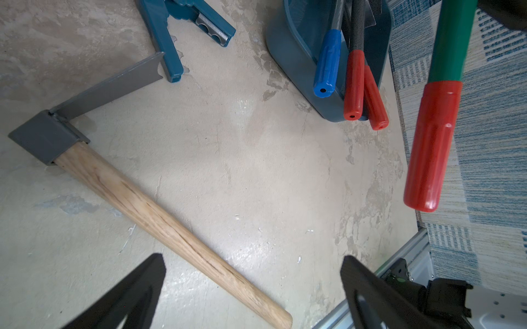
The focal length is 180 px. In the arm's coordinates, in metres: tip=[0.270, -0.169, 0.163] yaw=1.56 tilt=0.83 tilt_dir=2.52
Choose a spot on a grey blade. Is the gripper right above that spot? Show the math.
Grey blade: at (112, 85)
Spot straight below the gripper: (189, 226)
Offset right in the picture ≈ -0.082 m
Offset up in the picture ≈ 0.123 m
Picture right, in the arm's axes = (cos(yaw), sin(yaw)) = (cos(1.56), sin(1.56)) = (0.011, 1.000)
Picture up, in the arm's axes = (-sin(yaw), cos(yaw)) = (-1.000, 0.011)
Move = offset right × picture right + offset up × picture up = -0.082 × (0.011, 1.000) + 0.123 × (-1.000, 0.011) = (-0.124, -0.081) m
Goal = tip + move = (0.270, -0.169) + (-0.124, -0.081) = (0.146, -0.250) m
Length of the move = √((-0.124)² + (-0.081)²) = 0.148 m
Lined up (within 0.02 m)? 0.148 ≥ 0.02, so no
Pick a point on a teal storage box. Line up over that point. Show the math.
Teal storage box: at (287, 56)
Spot straight below the gripper: (189, 226)
Offset right in the picture ≈ 0.125 m
Offset up in the picture ≈ 0.233 m
Picture right, in the arm's axes = (cos(yaw), sin(yaw)) = (cos(1.56), sin(1.56)) = (0.011, 1.000)
Picture up, in the arm's axes = (-sin(yaw), cos(yaw)) = (-1.000, 0.011)
Move = offset right × picture right + offset up × picture up = 0.125 × (0.011, 1.000) + 0.233 × (-1.000, 0.011) = (-0.232, 0.128) m
Goal = tip + move = (0.270, -0.169) + (-0.232, 0.128) = (0.038, -0.041) m
Length of the move = √((-0.232)² + 0.128²) = 0.265 m
Lined up already (within 0.02 m)? 0.265 ≥ 0.02, so no
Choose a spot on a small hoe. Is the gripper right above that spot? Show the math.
Small hoe: at (433, 142)
Spot straight below the gripper: (189, 226)
Offset right in the picture ≈ 0.177 m
Offset up in the picture ≈ 0.078 m
Picture right, in the arm's axes = (cos(yaw), sin(yaw)) = (cos(1.56), sin(1.56)) = (0.011, 1.000)
Picture up, in the arm's axes = (-sin(yaw), cos(yaw)) = (-1.000, 0.011)
Move = offset right × picture right + offset up × picture up = 0.177 × (0.011, 1.000) + 0.078 × (-1.000, 0.011) = (-0.076, 0.178) m
Goal = tip + move = (0.270, -0.169) + (-0.076, 0.178) = (0.194, 0.009) m
Length of the move = √((-0.076)² + 0.178²) = 0.194 m
Lined up (within 0.02 m)? 0.194 ≥ 0.02, so no
